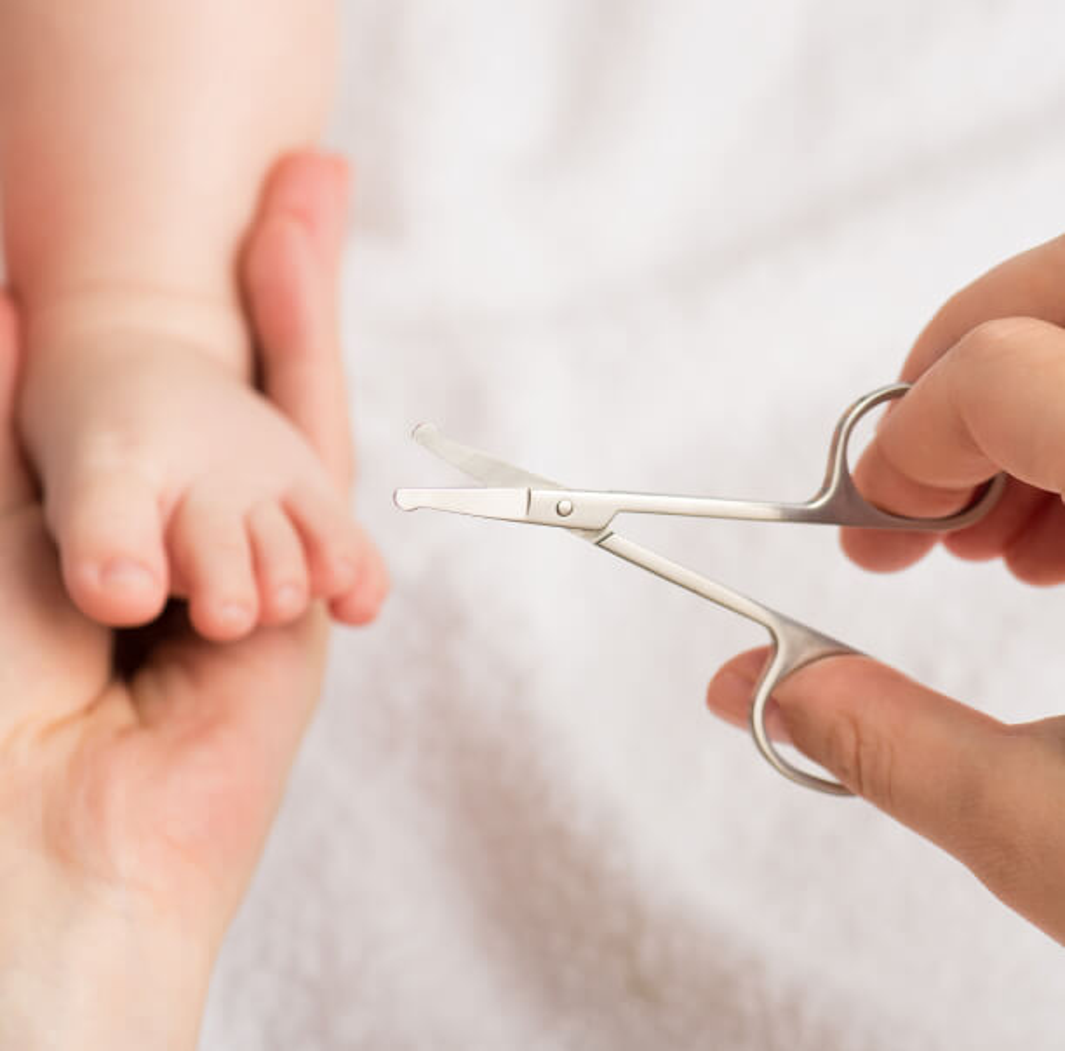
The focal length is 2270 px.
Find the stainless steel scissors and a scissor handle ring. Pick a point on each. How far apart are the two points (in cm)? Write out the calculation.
Stainless steel scissors: pixel (604, 508), depth ≈ 32.9 cm
Scissor handle ring: pixel (869, 514), depth ≈ 35.5 cm
Gap across the image ≈ 4.2 cm
Depth gap = 35.5 − 32.9 = 2.6 cm
Total distance = √(gap across the image² + depth gap²) = √(4.2² + 2.6²) = 4.9 cm
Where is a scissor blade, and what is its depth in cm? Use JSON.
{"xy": [477, 461], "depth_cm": 34.3}
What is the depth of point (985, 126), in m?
0.501
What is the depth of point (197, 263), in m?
0.436
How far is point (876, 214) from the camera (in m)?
0.497
